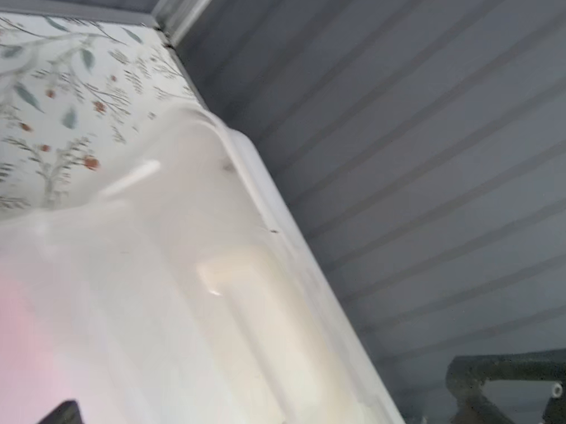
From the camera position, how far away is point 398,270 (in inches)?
22.35

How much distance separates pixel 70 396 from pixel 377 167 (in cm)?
43.2

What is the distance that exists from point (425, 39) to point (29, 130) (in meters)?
0.443

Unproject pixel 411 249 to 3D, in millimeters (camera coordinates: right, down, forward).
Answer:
(183, 50, 549)

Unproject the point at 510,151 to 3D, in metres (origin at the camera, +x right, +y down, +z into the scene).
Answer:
(0.270, -0.068, 0.458)

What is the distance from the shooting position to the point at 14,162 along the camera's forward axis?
31.2 cm

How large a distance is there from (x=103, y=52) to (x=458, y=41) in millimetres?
425

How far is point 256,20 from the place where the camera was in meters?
0.553

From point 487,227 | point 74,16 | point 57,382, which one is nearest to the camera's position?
point 57,382

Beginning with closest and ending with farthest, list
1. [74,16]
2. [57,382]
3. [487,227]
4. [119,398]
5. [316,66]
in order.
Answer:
[57,382]
[119,398]
[74,16]
[487,227]
[316,66]

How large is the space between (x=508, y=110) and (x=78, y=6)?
538mm

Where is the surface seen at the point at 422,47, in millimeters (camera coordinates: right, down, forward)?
(170, -189, 466)

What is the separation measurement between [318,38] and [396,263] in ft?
1.053

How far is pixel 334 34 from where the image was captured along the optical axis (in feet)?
1.666

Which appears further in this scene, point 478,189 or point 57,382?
point 478,189

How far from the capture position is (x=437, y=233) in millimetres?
526

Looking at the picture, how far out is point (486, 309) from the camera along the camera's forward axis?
52.7cm

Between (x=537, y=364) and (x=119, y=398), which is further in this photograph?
(x=119, y=398)

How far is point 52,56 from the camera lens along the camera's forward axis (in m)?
0.390

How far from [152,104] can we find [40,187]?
19.3 cm

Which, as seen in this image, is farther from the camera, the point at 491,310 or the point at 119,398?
the point at 491,310

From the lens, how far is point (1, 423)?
0.236 meters

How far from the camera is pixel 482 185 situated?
483 millimetres
